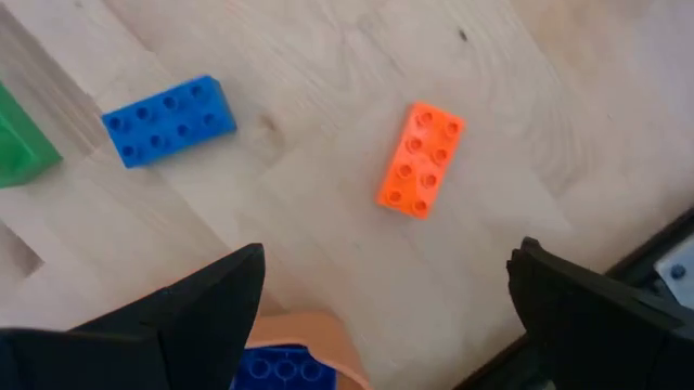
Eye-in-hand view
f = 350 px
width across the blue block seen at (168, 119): 0.032m.
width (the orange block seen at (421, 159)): 0.033m.
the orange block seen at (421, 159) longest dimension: 0.063m.
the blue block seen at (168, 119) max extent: 0.063m.
